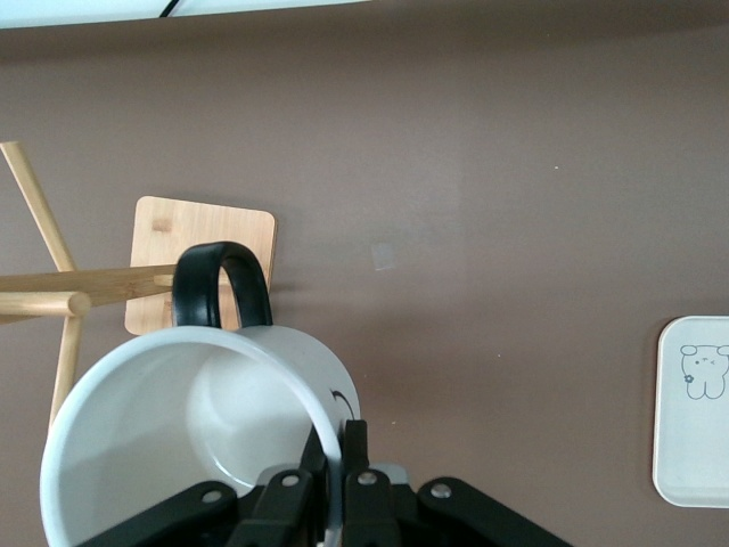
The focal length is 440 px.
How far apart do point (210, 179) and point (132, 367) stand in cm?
39.9

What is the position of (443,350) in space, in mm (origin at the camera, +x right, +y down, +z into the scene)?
(87, 82, 507)

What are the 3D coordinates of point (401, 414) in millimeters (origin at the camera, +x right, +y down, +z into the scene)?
(39, 158, 513)

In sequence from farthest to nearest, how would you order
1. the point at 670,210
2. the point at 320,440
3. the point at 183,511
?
the point at 670,210 > the point at 320,440 > the point at 183,511

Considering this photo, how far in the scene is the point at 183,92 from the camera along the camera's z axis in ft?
1.64

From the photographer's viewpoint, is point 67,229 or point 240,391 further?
point 67,229

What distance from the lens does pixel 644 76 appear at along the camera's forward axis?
1.587 ft

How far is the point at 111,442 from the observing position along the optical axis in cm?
15.9

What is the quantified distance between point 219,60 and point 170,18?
2.88 inches

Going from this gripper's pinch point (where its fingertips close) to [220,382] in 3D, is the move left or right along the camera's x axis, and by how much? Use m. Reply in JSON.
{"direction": "left", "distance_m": 0.059}

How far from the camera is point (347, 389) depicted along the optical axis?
19.2 centimetres

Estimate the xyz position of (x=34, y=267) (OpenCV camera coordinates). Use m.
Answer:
(-0.394, -0.013, 0.517)

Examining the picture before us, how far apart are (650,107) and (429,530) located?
0.54 meters

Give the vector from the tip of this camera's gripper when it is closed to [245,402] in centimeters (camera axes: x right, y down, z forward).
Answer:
(-4.8, -0.3, 4.5)

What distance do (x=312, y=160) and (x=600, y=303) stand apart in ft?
1.20

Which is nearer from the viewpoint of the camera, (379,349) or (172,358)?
(172,358)

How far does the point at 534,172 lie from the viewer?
19.41 inches

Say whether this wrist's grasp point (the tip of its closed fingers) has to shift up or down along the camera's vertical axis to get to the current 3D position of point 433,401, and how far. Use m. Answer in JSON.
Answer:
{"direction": "down", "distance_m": 0.080}

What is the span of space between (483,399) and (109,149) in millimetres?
519

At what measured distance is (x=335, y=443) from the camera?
0.449 feet

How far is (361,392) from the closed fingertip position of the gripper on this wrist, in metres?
0.36

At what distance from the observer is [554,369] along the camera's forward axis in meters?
0.50

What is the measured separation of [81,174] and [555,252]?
0.55 metres

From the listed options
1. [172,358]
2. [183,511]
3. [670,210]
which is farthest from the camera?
[670,210]

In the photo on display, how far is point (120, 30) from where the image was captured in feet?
1.64

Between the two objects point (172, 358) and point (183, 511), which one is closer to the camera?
point (183, 511)

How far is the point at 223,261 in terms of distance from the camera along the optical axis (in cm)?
18.0
